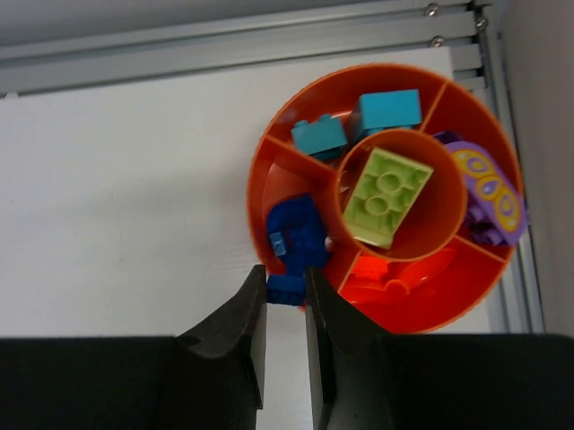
### the point at 308,171 further from lens than the point at 315,28
no

### At what distance from the camera does the point at 247,362 appear? Use centimeters. Number only.
6.0

### Which sits in front relative to the camera, the point at 517,235 or the point at 118,320?
point at 517,235

### Say which is nearer to the lens: the point at 276,81 or the point at 403,195.
point at 403,195

### What is the distance between the point at 315,28 and the point at 308,171, measured point to point? Use centimeters. Number only.
15.5

### need distance the point at 118,320 to the point at 517,235
Use centimeters. Number only.
27.8

